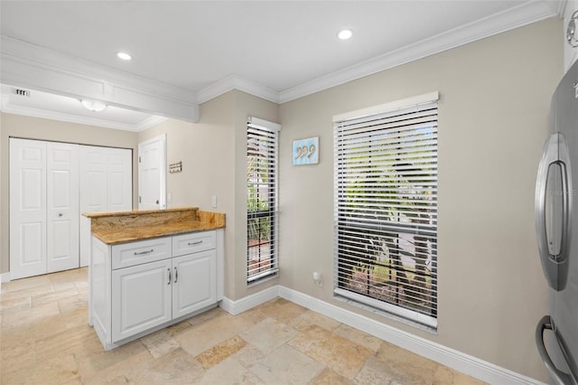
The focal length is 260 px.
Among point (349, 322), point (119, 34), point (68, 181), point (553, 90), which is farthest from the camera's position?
point (68, 181)

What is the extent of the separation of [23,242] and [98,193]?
1.15m

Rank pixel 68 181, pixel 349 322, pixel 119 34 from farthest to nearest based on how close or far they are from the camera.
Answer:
pixel 68 181
pixel 349 322
pixel 119 34

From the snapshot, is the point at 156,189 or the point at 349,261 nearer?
the point at 349,261

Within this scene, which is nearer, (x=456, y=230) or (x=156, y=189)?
(x=456, y=230)

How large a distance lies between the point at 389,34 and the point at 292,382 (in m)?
2.64

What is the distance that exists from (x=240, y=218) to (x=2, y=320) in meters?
2.53

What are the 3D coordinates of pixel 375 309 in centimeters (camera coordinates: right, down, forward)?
(80, 108, 241)

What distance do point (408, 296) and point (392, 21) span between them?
2.16 meters

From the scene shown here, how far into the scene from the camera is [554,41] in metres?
1.61

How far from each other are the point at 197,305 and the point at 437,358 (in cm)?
220

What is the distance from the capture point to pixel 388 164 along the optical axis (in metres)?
2.28

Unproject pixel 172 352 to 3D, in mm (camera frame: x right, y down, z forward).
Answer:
(-956, 1313, 2141)

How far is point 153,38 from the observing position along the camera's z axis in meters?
2.02

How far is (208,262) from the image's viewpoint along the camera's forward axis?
2797 millimetres

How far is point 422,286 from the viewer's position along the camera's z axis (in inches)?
84.9

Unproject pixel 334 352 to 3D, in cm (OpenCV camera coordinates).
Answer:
(38, 132, 215)

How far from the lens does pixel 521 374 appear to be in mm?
1705

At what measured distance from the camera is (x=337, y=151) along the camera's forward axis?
8.77 feet

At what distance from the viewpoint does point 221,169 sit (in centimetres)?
290

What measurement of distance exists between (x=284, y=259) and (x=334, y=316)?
0.87m

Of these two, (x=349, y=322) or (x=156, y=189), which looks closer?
(x=349, y=322)

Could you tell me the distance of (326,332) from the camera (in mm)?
2439
